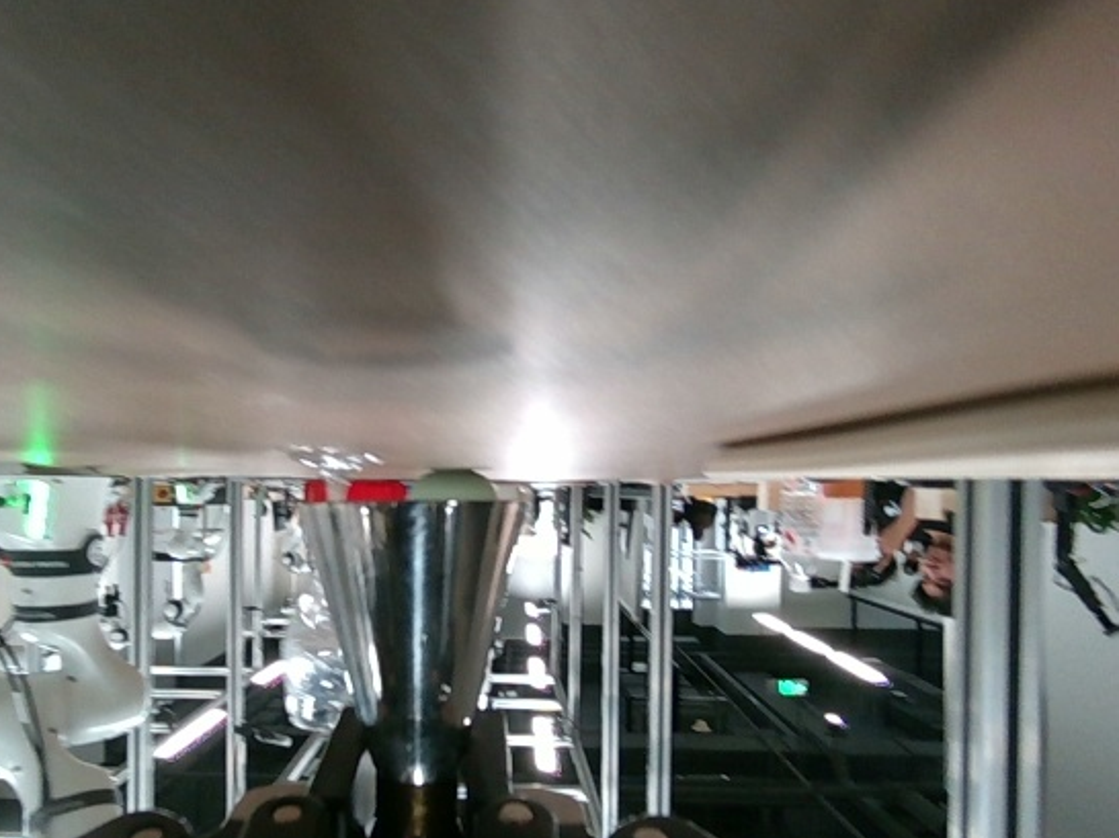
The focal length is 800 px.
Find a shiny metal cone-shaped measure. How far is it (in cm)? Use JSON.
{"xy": [410, 572], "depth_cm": 12.7}
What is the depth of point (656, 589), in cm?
173.2
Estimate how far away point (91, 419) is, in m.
0.269
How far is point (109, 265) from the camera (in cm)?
8.2
